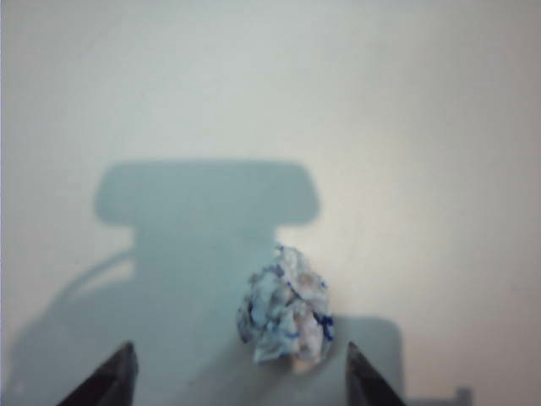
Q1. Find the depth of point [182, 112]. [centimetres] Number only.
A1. 15.5

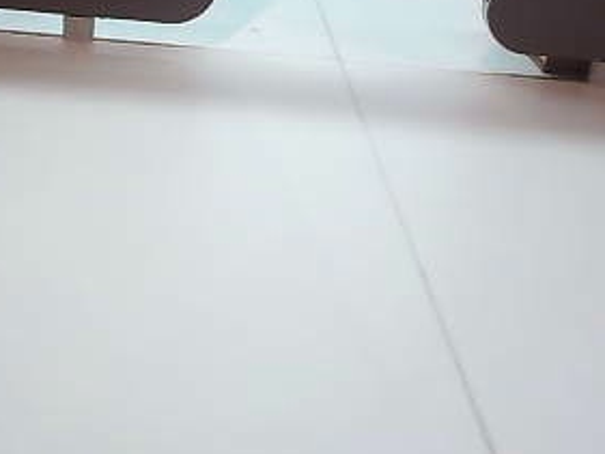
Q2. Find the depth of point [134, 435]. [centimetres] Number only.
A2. 36.2

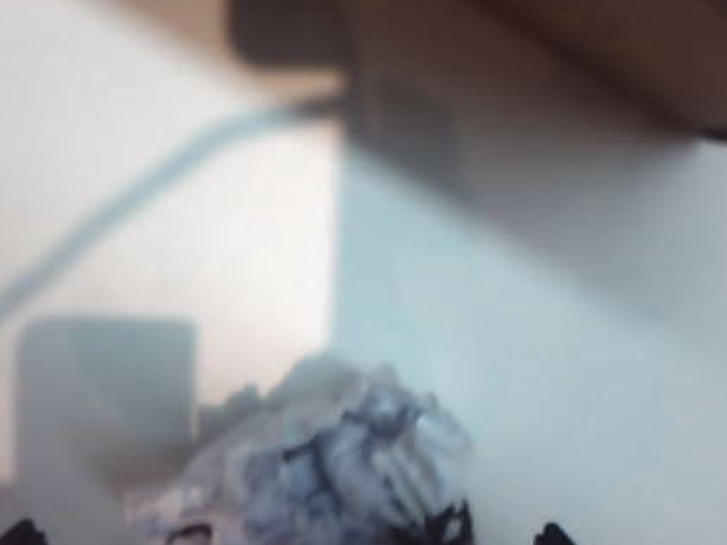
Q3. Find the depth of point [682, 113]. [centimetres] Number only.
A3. 11.1

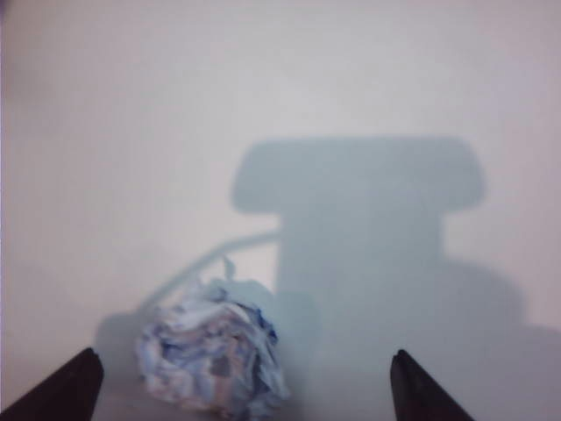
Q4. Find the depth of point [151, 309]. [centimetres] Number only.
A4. 13.9

